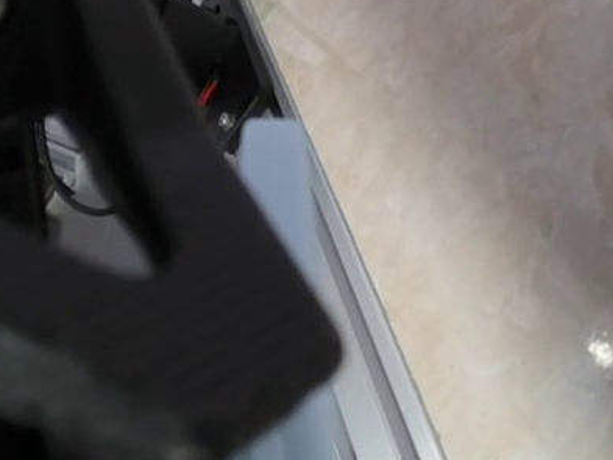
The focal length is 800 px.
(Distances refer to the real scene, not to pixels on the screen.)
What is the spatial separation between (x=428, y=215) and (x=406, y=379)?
7.1cm

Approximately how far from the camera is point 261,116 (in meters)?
0.504

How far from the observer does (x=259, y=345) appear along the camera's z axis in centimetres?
5.6

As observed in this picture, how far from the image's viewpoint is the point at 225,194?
0.228 ft

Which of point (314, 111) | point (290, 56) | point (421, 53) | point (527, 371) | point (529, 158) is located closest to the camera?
point (527, 371)

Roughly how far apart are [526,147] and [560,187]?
0.091 feet

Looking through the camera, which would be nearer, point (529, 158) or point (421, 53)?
point (529, 158)

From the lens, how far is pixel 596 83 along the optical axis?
28.3cm

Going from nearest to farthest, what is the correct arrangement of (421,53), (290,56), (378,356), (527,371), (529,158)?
(527,371) → (529,158) → (378,356) → (421,53) → (290,56)

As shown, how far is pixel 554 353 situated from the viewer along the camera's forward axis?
0.855 feet

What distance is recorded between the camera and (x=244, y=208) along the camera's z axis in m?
0.068

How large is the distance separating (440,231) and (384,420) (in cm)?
8.0

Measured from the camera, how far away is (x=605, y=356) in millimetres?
243

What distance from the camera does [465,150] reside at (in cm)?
33.3

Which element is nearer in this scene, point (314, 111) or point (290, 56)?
point (314, 111)

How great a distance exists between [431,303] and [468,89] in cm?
9.7

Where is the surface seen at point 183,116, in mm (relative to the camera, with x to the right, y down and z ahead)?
(-12, -11, 78)

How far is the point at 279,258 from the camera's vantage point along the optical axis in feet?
0.210

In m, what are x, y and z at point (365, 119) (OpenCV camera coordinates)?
(0.030, -0.057, 0.405)

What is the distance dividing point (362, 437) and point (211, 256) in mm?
274

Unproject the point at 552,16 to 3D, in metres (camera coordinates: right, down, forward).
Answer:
(0.102, -0.087, 0.314)

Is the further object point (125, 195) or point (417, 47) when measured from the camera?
point (417, 47)
